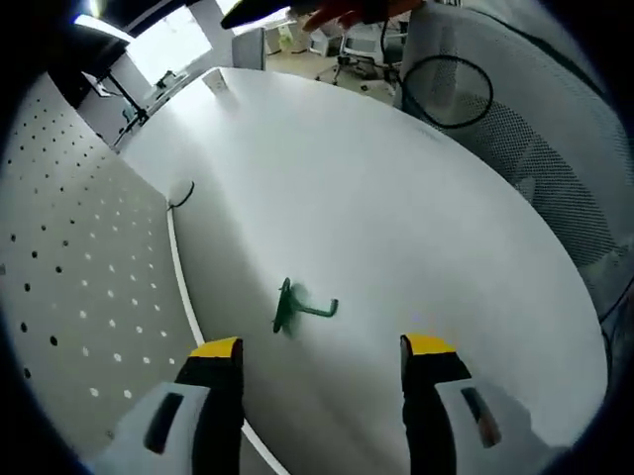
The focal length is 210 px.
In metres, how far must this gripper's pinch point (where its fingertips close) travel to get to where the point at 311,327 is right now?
0.033

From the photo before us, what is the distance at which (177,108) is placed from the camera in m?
0.662

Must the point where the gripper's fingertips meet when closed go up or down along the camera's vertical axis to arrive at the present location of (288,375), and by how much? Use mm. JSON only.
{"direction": "down", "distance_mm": 55}

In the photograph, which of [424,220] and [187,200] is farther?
[187,200]

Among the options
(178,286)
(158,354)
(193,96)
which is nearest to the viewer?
(158,354)

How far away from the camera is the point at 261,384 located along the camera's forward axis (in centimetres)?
14.1

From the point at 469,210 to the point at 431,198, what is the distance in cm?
3.9

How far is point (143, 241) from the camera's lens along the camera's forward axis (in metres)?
0.171

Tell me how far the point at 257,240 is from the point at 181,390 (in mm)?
162

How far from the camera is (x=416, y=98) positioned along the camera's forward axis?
21.9 centimetres

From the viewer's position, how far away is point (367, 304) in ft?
0.491

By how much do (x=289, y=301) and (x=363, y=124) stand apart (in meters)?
0.226

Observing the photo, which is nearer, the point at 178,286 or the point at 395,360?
the point at 395,360

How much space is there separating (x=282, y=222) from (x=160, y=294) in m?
0.146

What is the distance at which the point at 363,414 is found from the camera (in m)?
0.113

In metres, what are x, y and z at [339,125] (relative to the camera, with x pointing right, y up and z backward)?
(0.025, 0.153, -0.244)

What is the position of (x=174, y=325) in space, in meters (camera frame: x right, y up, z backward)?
(-0.135, -0.078, -0.149)

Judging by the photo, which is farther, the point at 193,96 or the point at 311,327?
the point at 193,96

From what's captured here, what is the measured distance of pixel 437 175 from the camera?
0.582 feet

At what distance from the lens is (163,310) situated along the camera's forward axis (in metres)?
0.148

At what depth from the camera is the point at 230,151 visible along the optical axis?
28.8 cm

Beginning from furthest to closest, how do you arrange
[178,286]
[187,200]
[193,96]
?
[193,96], [187,200], [178,286]

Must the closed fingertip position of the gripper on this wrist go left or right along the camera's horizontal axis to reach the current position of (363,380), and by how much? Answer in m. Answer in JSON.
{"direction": "right", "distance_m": 0.034}

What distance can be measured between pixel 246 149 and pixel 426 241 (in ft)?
0.876

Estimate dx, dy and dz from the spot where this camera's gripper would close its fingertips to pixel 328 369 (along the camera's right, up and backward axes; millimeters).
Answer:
(9, -45, -11)

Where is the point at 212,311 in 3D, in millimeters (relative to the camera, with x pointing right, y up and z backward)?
(-107, -69, -181)

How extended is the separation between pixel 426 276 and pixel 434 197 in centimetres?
7.6
